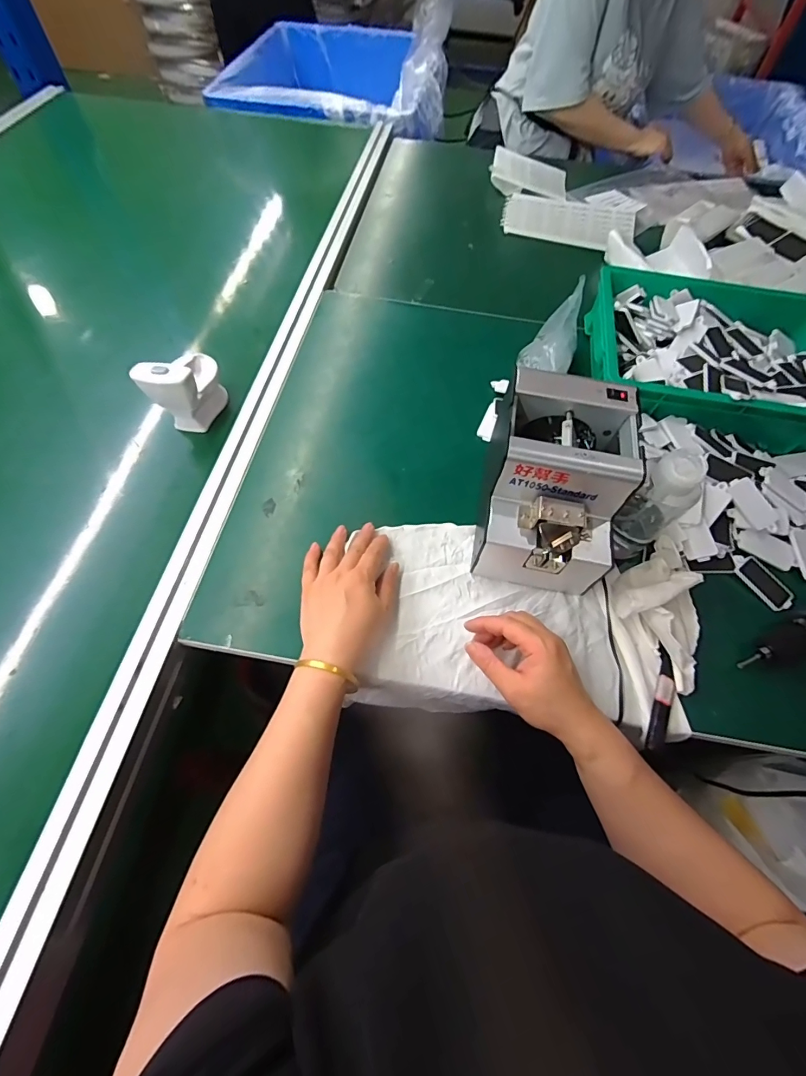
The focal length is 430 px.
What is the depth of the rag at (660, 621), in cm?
45.1
